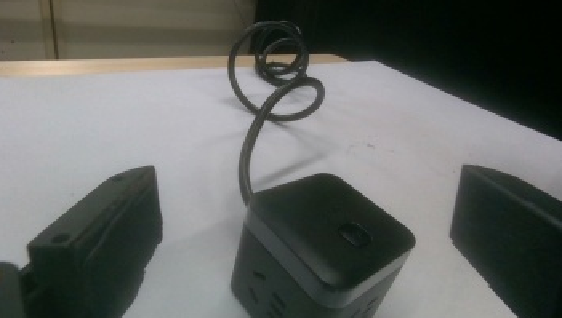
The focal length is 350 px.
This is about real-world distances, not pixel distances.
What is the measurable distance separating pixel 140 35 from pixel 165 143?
139.3cm

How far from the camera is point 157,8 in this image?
4.796 ft

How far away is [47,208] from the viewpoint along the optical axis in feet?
0.638

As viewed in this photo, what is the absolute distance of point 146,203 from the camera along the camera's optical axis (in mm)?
78

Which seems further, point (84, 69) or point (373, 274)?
point (84, 69)

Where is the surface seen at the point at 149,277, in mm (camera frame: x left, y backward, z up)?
(67, -174, -60)

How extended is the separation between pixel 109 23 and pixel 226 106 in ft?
4.187

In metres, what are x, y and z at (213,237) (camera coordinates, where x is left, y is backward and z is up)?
(0.040, -0.206, -0.047)

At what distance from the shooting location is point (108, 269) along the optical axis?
6.3 centimetres

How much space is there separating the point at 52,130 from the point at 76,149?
0.106 ft

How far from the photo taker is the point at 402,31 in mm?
925

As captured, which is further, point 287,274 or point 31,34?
point 31,34

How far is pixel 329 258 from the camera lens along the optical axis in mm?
131

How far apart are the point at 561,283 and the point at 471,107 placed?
22.30 inches

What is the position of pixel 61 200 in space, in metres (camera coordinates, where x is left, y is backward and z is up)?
(0.131, -0.202, -0.025)

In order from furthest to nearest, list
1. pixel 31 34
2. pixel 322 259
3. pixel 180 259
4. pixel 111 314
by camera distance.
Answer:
pixel 31 34
pixel 180 259
pixel 322 259
pixel 111 314

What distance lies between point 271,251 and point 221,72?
33.6 centimetres

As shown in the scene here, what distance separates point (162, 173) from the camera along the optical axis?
0.808 ft

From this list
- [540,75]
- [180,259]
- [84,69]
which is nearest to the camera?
[180,259]

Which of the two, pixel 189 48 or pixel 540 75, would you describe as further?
pixel 189 48

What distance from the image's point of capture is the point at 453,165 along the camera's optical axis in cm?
36.7

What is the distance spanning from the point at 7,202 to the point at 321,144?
0.805 feet

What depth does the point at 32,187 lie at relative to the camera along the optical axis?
206 millimetres
